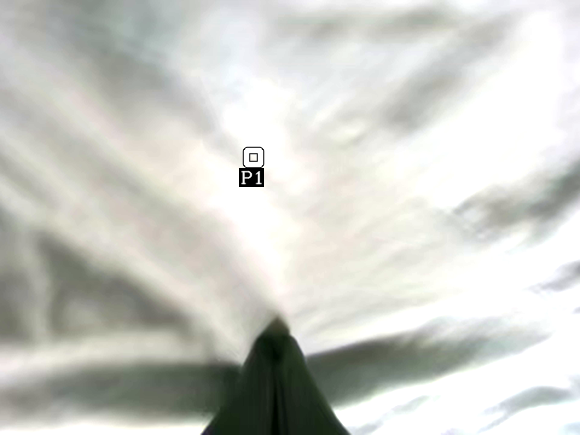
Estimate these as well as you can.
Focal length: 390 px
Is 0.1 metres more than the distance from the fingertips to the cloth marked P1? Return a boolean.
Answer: True
